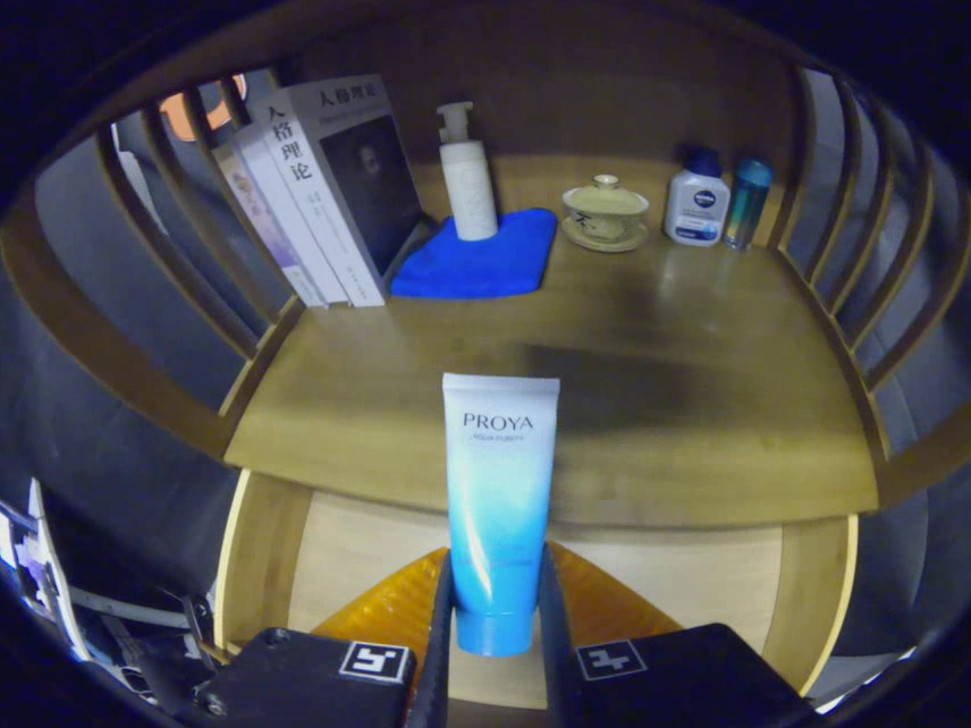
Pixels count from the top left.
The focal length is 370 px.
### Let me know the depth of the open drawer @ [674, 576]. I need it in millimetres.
260 mm

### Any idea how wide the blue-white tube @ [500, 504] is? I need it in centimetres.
3.3 cm

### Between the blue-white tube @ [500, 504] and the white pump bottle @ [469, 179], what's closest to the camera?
the blue-white tube

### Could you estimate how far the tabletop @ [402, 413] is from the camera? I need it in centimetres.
24.4 cm

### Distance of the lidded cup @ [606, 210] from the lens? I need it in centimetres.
26.7 cm

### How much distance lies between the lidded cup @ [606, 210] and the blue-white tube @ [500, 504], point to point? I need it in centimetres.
29.2 cm

